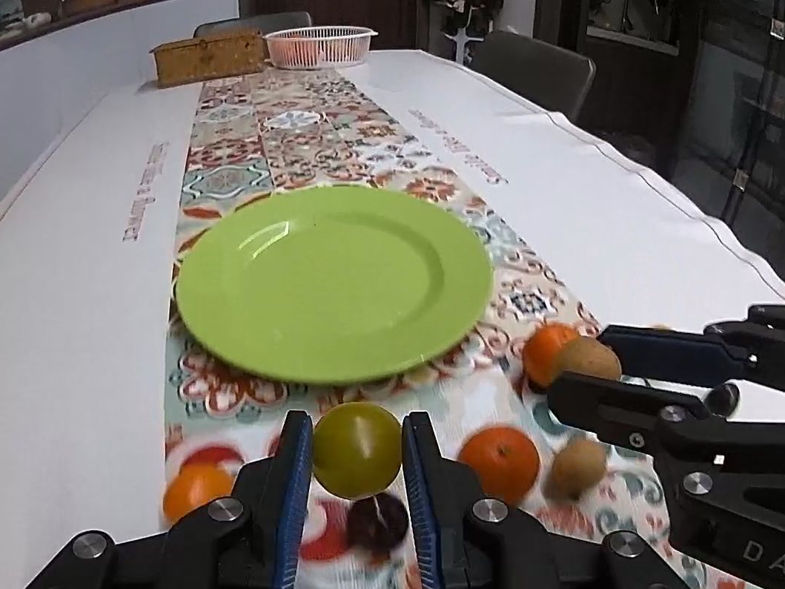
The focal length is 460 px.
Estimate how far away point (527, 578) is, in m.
0.057
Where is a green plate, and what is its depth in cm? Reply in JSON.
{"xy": [322, 285], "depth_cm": 31.9}
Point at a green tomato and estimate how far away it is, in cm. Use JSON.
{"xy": [355, 439], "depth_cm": 11.9}
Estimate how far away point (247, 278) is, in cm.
32.4
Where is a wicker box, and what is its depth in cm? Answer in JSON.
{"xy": [232, 54], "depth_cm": 88.4}
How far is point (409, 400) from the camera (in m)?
0.248
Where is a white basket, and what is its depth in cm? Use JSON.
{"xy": [314, 47], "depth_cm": 90.7}
